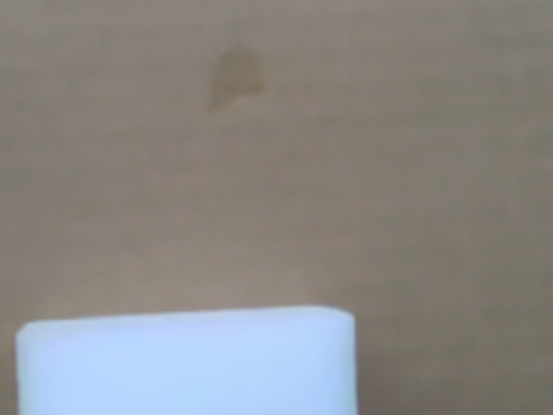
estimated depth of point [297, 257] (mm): 274
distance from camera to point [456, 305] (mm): 280
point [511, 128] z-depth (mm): 282
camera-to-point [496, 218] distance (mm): 282
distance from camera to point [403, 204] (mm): 278
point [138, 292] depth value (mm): 269
